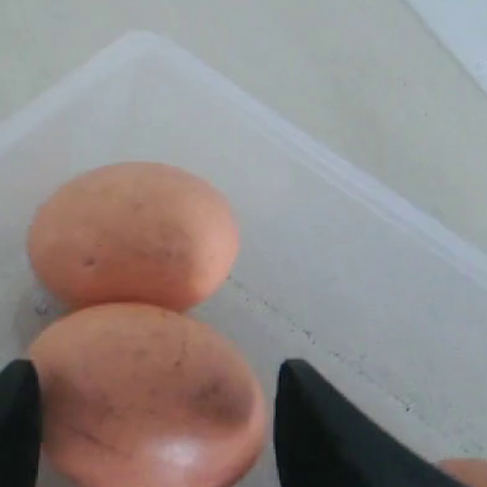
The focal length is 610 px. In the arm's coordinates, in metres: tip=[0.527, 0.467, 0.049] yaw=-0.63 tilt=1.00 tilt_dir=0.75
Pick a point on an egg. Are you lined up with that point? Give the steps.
Egg: pixel (145, 406)
Spot straight below the gripper: (164, 403)
Gap right in the picture ≈ -0.006 m
Gap up in the picture ≈ -0.003 m
Picture right, in the arm's axes = (cos(yaw), sin(yaw)) = (cos(-0.63), sin(-0.63)) = (0.808, -0.589)
Picture up, in the arm's axes = (-sin(yaw), cos(yaw)) = (0.589, 0.808)
Move = gap right × picture right + gap up × picture up = -0.006 × (0.808, -0.589) + (-0.003) × (0.589, 0.808) = (-0.007, 0.001) m
Goal = tip + move = (0.527, 0.467) + (-0.007, 0.001) = (0.520, 0.468) m
Length of the move = √((-0.007)² + 0.001²) = 0.007 m
Lined up (within 0.02 m)? 0.007 < 0.02, so yes
